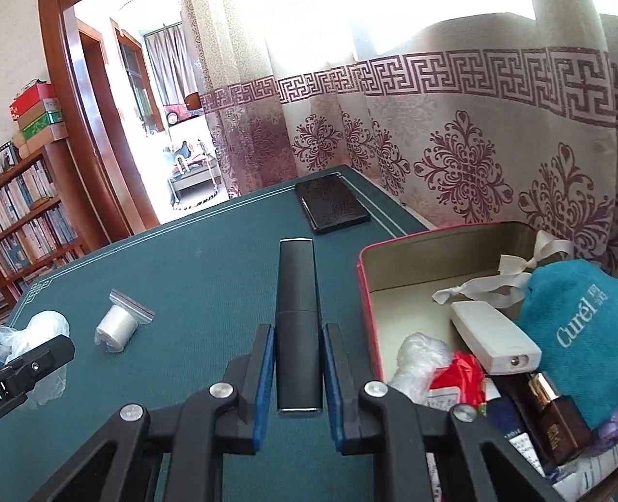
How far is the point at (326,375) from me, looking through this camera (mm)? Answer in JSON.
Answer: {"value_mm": 94}
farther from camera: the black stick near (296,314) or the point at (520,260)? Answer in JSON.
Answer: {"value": "point at (520,260)"}
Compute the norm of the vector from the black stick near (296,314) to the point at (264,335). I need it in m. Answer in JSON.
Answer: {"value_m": 0.016}
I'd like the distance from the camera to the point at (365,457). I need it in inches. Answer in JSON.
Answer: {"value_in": 6.2}
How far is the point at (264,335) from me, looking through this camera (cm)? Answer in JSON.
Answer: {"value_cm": 10.7}
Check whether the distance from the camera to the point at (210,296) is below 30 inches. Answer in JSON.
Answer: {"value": true}
